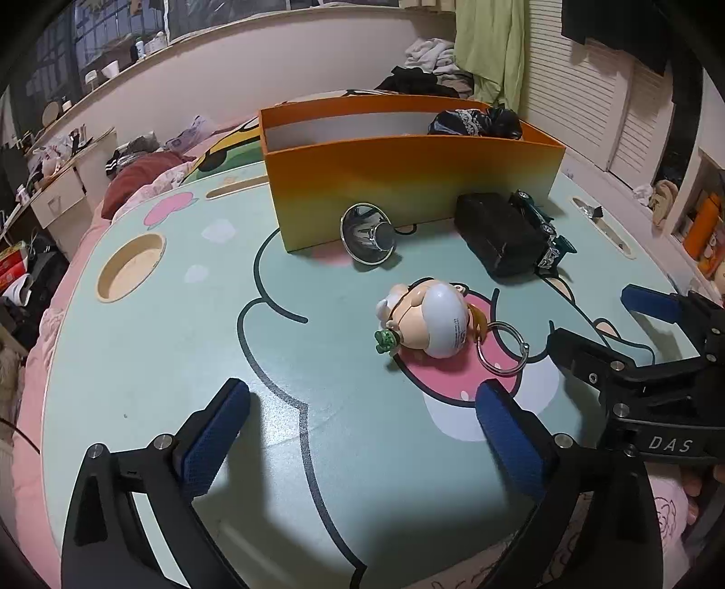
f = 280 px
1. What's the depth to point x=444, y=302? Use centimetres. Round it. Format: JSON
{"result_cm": 11}
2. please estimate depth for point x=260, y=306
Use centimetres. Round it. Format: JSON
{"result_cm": 14}
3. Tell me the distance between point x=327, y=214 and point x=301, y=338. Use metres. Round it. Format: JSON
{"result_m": 0.07}
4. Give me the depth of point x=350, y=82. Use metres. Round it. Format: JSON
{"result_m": 1.07}
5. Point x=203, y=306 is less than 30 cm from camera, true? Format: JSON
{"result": true}
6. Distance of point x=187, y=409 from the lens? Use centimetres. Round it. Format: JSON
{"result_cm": 11}
